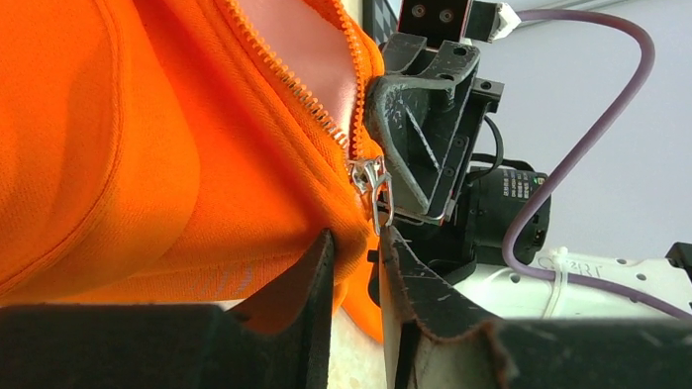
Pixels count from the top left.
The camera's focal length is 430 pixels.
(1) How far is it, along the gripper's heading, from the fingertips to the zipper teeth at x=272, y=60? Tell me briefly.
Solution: The approach-axis offset between the TCP and the zipper teeth at x=272, y=60 is 2.7 cm.
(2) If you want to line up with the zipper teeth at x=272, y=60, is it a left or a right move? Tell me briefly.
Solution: Relative to the end effector, the zipper teeth at x=272, y=60 falls on the left.
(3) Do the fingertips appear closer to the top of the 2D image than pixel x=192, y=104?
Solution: No.
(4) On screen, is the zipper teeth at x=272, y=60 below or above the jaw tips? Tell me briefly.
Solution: In the image, the zipper teeth at x=272, y=60 is above the jaw tips.
